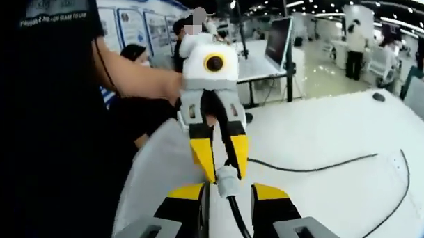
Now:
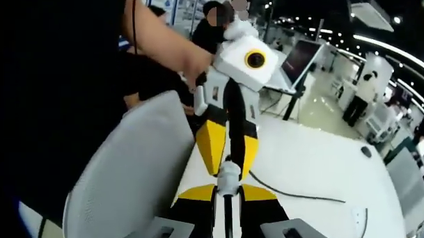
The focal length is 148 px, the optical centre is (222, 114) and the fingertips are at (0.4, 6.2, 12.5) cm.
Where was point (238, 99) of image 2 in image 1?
[217, 104]
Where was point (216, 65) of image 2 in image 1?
[185, 85]
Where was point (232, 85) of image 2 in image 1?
[207, 95]
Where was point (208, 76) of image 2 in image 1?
[182, 98]
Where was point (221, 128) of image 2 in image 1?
[203, 141]
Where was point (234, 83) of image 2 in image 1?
[209, 92]
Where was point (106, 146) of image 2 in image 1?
[127, 191]
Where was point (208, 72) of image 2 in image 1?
[181, 94]
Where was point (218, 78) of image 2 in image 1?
[190, 97]
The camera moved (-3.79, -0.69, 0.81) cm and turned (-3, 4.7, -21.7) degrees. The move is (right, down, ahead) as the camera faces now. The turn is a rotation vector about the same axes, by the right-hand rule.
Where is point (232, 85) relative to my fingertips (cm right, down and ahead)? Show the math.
Match in image 1: (207, 95)
Lens distortion: small
Corrected for the turn = (207, 95) rotated by (3, -4.7, 21.7) degrees = (204, 80)
Shift in x = 204 - 232 = -28 px
Pixels from centre = 204 - 222 = -18 px
Depth = (focal length * move right - pixels from centre * move ahead) / shift = (148 * (-3.79) - (-18) * 0.81) / (-28) = (-560.92 - (-14.58)) / (-28) = -546.34 / (-28) = 19.5 cm
Right of the camera = (x - centre x) * depth / focal length = (232 - 222) * 19.5 / 148 = 1.3 cm
Down from the camera = (y - centre y) * depth / focal length = (85 - 114) * 19.5 / 148 = -3.8 cm
From the fingertips = (right, down, depth) - fingertips = (1.3, -3.8, 19.5) - (0.4, 6.2, 12.5) = (0.9, -10.0, 7.0) cm
Is that point where the fingertips would close? no
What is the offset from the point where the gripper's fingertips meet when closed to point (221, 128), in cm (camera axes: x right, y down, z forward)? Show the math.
Match in image 1: (203, 141)
Lens distortion: small
Corrected for the turn = (203, 141) rotated by (3, -4.7, 21.7) degrees = (184, 122)
Shift in x = 184 - 221 = -37 px
Pixels from centre = 184 - 222 = -38 px
Depth = (focal length * move right - pixels from centre * move ahead) / shift = (148 * (-3.79) - (-38) * 0.81) / (-37) = (-560.92 - (-30.78)) / (-37) = -530.14 / (-37) = 14.3 cm
Right of the camera = (x - centre x) * depth / focal length = (221 - 222) * 14.3 / 148 = -0.1 cm
Down from the camera = (y - centre y) * depth / focal length = (128 - 114) * 14.3 / 148 = 1.4 cm
From the fingertips = (right, down, depth) - fingertips = (-0.1, 1.4, 14.3) - (0.4, 6.2, 12.5) = (-0.5, -4.8, 1.8) cm
Is that point where the fingertips would close? no
